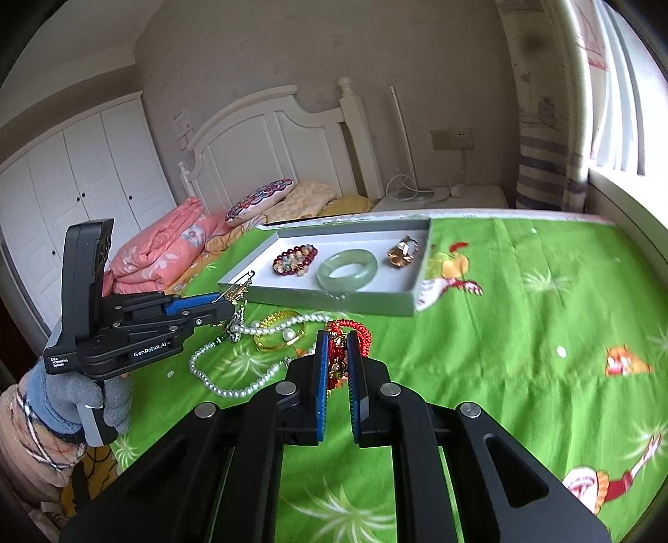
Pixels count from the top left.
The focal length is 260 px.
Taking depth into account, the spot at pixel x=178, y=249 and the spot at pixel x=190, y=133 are 42.7 inches apart.
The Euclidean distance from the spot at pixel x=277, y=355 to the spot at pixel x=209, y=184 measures 70.4 inches.
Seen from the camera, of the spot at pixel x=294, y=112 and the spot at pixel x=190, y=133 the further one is the spot at pixel x=190, y=133.
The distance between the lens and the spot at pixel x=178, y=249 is 41.9 inches.
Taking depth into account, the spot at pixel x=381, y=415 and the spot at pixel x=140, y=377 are 14.7 inches apart.
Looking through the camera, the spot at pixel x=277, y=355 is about 9.9 inches away.
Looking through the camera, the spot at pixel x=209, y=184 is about 64.1 inches away.
